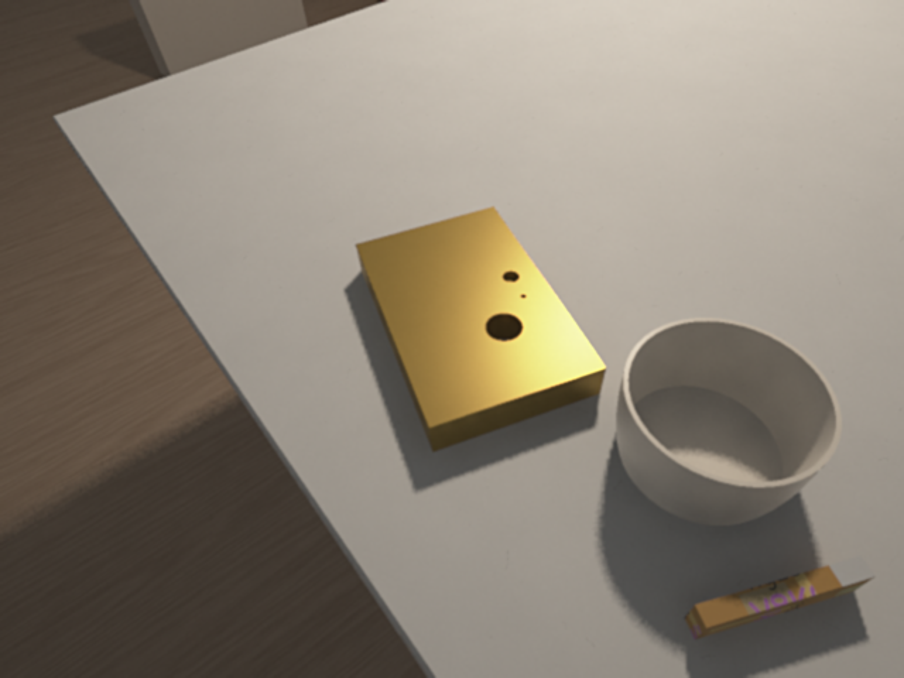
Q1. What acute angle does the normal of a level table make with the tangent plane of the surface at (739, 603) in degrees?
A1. 90

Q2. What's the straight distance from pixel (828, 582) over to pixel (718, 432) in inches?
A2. 4

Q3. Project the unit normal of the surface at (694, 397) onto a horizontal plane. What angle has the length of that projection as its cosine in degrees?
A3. 90

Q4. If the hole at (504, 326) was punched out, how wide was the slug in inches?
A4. 1

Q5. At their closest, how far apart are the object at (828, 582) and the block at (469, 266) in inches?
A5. 5

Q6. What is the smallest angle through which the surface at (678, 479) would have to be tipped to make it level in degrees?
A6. 89

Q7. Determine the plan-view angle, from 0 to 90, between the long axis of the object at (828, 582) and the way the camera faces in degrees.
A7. 80

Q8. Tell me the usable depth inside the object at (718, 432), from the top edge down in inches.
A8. 2

